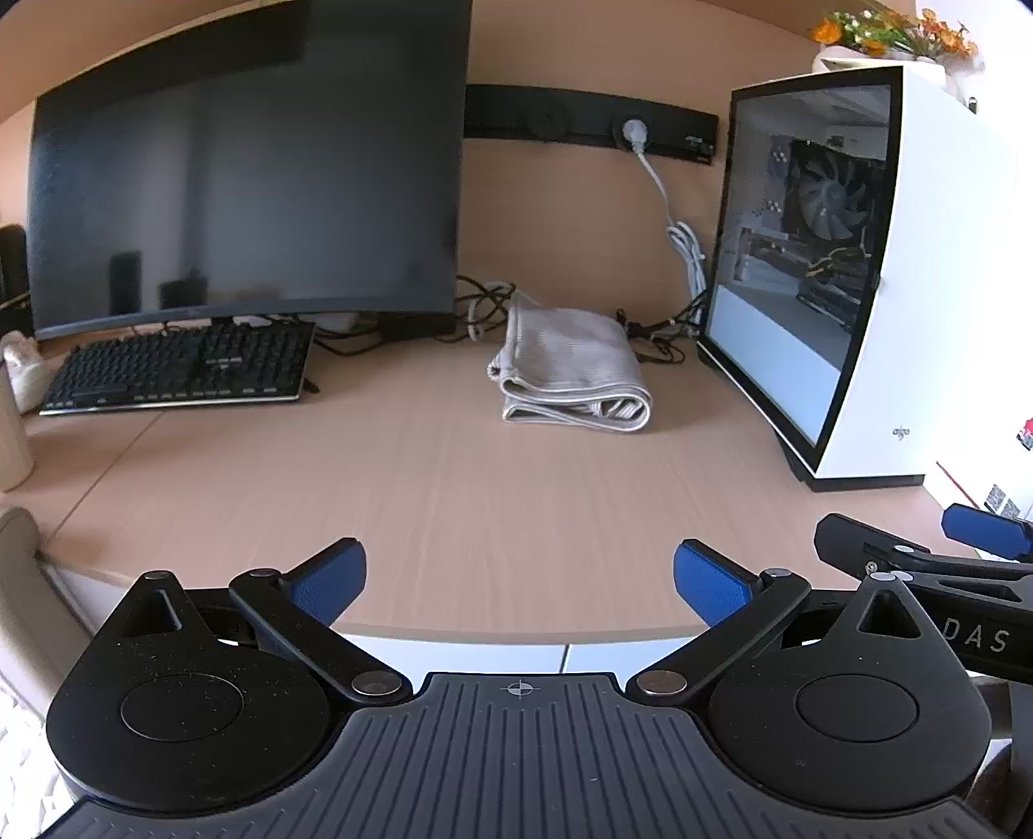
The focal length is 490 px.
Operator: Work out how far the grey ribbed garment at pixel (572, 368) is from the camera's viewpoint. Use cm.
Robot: It's about 51.6 cm away.
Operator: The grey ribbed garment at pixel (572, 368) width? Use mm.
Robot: Around 162 mm across.
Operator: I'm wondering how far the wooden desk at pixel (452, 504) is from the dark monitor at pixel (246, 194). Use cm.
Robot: Estimated: 43.4 cm.
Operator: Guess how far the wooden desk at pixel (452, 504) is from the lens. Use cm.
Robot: 39.4 cm from the camera.
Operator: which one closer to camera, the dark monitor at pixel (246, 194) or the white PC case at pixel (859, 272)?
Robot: It looks like the white PC case is nearer.
